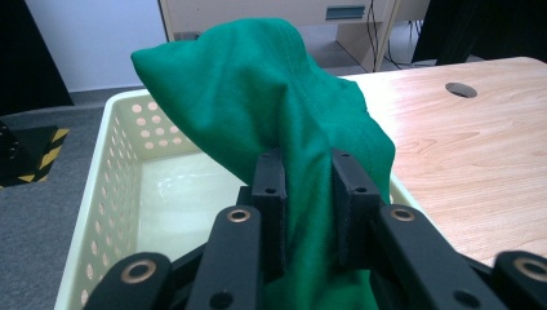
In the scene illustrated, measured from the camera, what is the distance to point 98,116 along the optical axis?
52.63 inches

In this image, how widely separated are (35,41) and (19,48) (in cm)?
6.0

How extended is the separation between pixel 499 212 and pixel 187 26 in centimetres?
135.6

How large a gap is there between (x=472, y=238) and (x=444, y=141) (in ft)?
0.476

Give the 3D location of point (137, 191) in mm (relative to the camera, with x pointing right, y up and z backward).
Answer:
(-133, -37, -273)

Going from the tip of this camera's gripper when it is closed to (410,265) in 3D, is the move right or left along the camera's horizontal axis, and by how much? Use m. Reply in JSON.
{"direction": "right", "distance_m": 0.017}

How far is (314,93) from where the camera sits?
0.459 ft

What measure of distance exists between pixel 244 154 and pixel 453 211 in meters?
0.267

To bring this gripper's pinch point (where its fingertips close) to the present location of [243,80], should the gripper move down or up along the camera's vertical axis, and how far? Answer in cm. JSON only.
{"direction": "up", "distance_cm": 3.4}

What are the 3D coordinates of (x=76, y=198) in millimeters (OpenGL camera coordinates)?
(-703, -158, -995)

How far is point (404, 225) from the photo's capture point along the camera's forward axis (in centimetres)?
6.7

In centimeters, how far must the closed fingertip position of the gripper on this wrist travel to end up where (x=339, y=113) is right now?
4.4

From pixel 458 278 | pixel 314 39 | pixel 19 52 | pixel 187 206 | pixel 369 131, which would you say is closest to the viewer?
pixel 458 278

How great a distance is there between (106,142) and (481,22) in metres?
1.680

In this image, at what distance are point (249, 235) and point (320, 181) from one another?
0.035 metres

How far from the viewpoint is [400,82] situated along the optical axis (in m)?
0.474

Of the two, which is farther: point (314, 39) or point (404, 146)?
point (314, 39)

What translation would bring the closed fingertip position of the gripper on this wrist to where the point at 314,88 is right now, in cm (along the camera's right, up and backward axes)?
(1.0, 4.0, -3.0)

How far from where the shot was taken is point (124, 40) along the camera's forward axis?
123.8cm

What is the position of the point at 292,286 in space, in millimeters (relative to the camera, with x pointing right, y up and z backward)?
(6, -38, -80)

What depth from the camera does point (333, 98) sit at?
0.148m

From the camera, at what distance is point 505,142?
0.364 m

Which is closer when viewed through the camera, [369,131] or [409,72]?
[369,131]

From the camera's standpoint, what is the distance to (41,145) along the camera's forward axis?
3.805 feet

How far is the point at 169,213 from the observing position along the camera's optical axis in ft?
0.870

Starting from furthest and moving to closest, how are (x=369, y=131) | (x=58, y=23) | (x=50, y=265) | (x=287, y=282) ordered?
(x=58, y=23)
(x=50, y=265)
(x=369, y=131)
(x=287, y=282)
